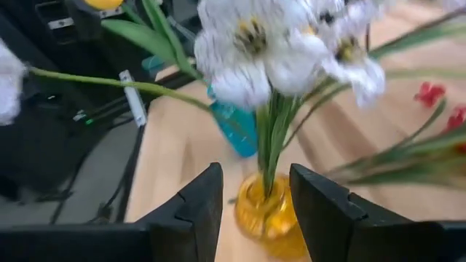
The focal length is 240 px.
gripper needs to avoid the yellow vase at pixel (264, 215) — move left or right? Return JSON.
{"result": "left"}
What displacement of the blue vase at pixel (242, 138), in camera-frame left/right, up/down and forward/back, would make it coincide with the yellow vase at pixel (264, 215)? Use centimetres. Use signs: + is right and up and forward. Return JSON.
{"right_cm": 1.8, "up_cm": -6.7, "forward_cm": -13.6}
